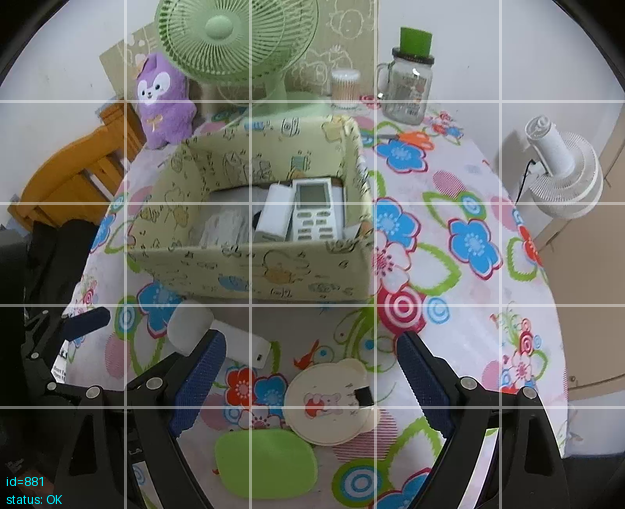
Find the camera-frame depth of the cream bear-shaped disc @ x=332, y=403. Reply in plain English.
The distance from the camera to the cream bear-shaped disc @ x=332, y=403 is 17.7 cm.
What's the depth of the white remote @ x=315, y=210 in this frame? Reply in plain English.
The range from the camera to the white remote @ x=315, y=210 is 24.2 cm.
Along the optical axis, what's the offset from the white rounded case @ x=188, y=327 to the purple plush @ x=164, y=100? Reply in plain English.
The purple plush @ x=164, y=100 is more remote from the camera than the white rounded case @ x=188, y=327 by 10.3 cm.
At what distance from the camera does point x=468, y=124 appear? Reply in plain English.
The estimated depth of point x=468, y=124 from the camera is 46.8 cm.
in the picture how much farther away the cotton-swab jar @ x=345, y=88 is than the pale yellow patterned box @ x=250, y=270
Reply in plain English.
With the pale yellow patterned box @ x=250, y=270 set to zero depth, the cotton-swab jar @ x=345, y=88 sits at 19.3 cm.
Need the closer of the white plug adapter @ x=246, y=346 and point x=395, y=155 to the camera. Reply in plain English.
Comparing the white plug adapter @ x=246, y=346 with point x=395, y=155, the nearer to the camera is the white plug adapter @ x=246, y=346.
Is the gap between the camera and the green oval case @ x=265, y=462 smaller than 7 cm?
no
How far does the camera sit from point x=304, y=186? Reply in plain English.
Point x=304, y=186 has a depth from the camera of 25.9 cm.
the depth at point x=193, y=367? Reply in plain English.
The camera is separated from point x=193, y=367 by 8.0 cm.
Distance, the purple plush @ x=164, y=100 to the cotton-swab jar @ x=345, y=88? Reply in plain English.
The estimated distance from the cotton-swab jar @ x=345, y=88 to the purple plush @ x=164, y=100 is 34.5 cm.
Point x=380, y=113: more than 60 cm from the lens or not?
no
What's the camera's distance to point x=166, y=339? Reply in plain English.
The camera is separated from point x=166, y=339 by 22.0 cm.
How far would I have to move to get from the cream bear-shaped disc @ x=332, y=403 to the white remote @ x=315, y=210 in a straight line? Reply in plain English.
The 3D distance between the cream bear-shaped disc @ x=332, y=403 and the white remote @ x=315, y=210 comes to 18.4 cm.
